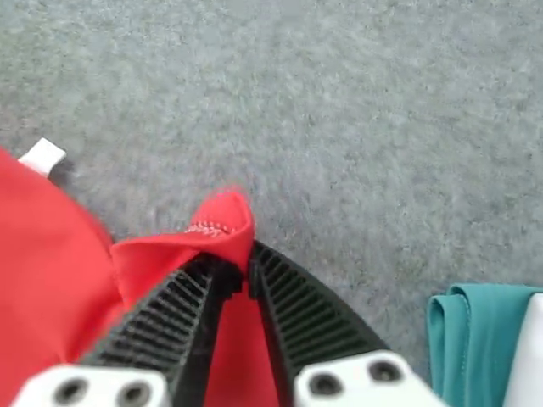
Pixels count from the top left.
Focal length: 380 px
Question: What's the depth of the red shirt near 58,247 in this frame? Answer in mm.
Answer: 151 millimetres

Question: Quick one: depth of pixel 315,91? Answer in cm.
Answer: 20.0 centimetres

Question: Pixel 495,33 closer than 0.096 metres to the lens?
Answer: No

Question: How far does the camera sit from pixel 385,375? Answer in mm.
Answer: 78 millimetres

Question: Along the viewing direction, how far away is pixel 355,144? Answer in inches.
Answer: 7.6 inches

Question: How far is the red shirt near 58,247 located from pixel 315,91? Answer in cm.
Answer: 13.9 centimetres

